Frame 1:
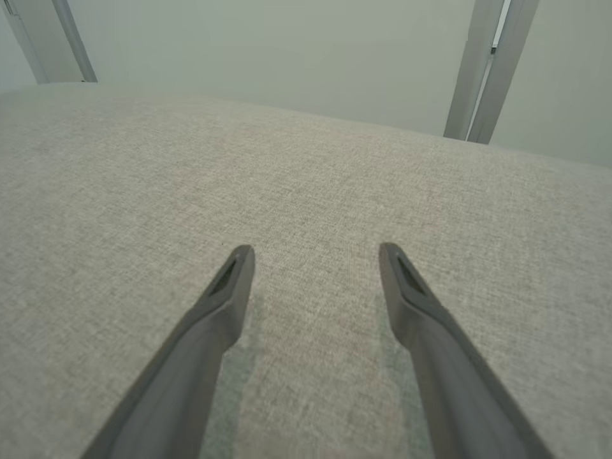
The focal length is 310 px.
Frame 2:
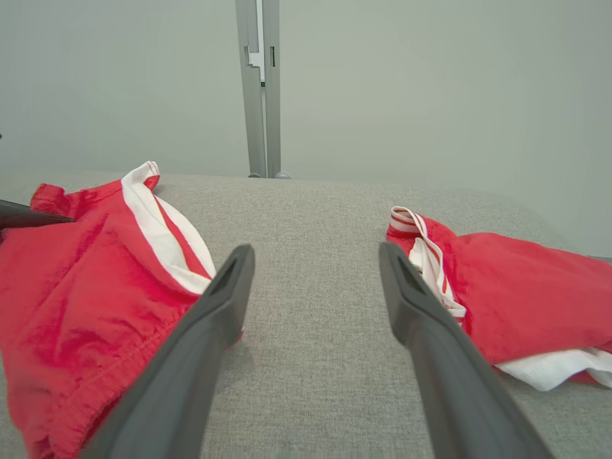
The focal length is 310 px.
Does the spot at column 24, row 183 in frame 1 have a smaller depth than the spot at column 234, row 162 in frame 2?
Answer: yes
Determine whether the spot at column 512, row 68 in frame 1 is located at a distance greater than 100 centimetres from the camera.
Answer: no
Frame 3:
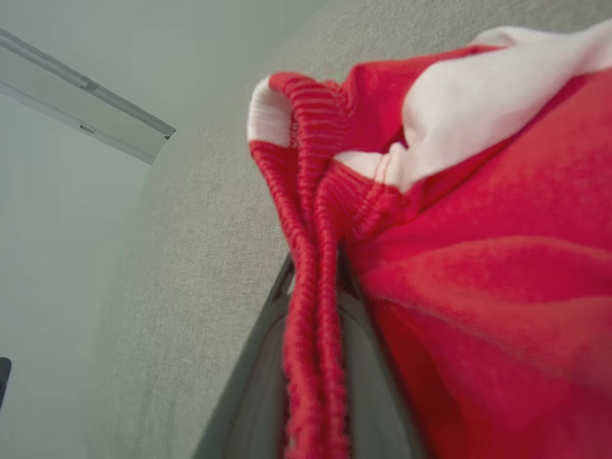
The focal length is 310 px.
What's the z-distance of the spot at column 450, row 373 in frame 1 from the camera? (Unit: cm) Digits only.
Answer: 6.5
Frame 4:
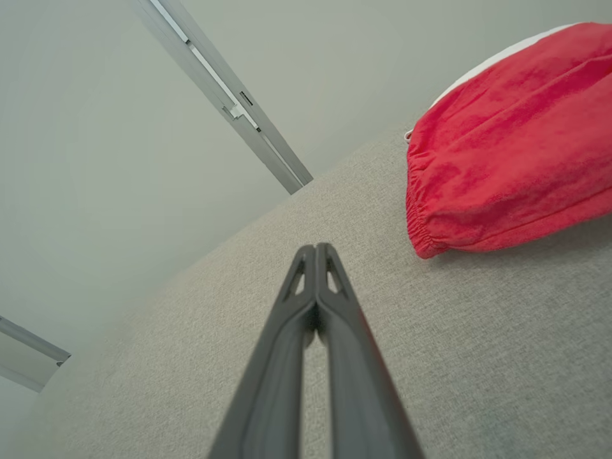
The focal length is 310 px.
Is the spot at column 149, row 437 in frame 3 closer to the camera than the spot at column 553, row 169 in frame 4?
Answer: no
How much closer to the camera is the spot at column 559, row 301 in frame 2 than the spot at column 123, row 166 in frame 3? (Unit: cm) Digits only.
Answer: 70.3
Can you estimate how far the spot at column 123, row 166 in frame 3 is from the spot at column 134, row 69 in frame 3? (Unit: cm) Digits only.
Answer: 27.6
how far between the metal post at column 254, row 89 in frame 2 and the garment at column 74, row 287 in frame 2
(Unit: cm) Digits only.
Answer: 55.8
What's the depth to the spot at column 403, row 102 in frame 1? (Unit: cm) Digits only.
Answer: 52.8
